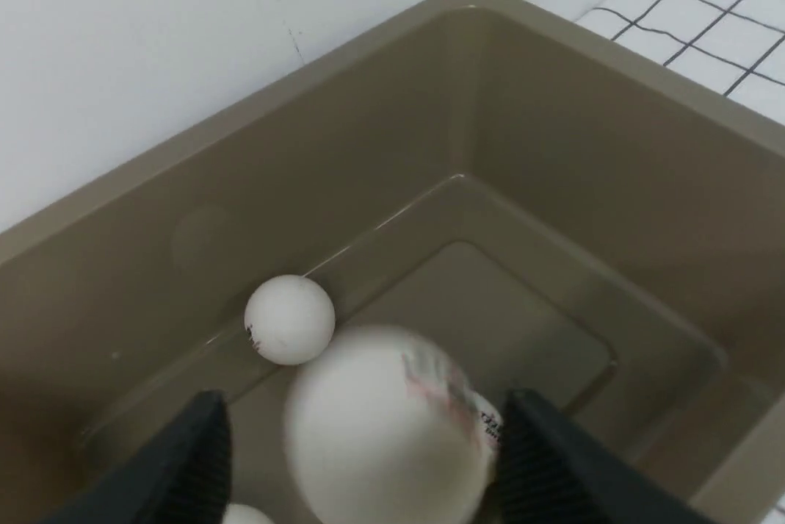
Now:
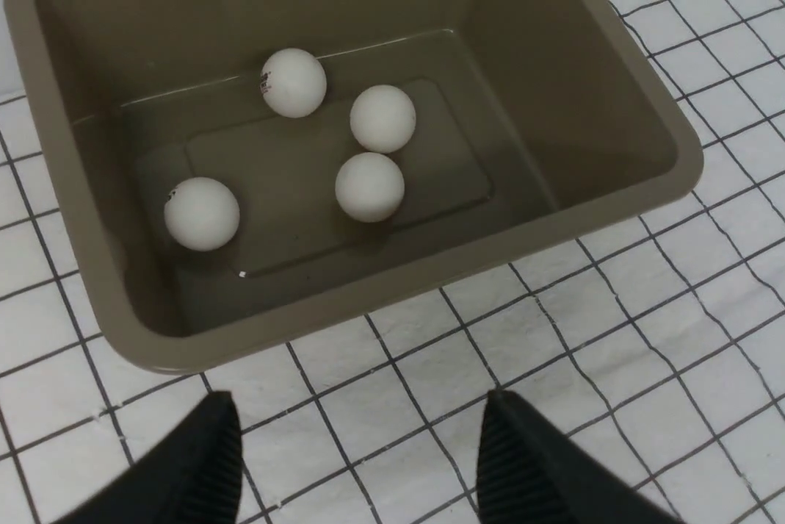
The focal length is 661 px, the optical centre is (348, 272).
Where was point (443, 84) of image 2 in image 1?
[479, 240]
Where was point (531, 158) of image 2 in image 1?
[637, 289]
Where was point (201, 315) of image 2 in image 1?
out of view
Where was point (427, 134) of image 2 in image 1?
[489, 310]
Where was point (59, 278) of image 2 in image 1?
out of view
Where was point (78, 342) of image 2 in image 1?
out of view
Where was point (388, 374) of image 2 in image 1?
out of view
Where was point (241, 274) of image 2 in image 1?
out of view
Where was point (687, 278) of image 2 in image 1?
out of view
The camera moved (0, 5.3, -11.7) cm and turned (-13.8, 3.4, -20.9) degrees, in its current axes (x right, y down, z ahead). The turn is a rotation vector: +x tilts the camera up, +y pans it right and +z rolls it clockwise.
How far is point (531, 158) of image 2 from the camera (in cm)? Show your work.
In image 1: (637, 289)
Lens distortion: small
With the camera's turn undone = (637, 289) rotated by (13.8, -3.4, 20.9) degrees = (597, 227)
Disparity in y = 227 − 158 = 69 px
Pixels from centre = 227 − 272 = -45 px
Depth = (focal length × move down − pixels from centre × move ahead) / disparity = (661 × 5.3 − (-45) × (-11.7)) / 69 = (3503.3 − 526.5) / 69 = 2976.8 / 69 = 43.1 cm
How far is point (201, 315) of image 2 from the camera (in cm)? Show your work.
In image 1: out of view, so can't triangulate
Depth by eye ≈ 36.4 cm
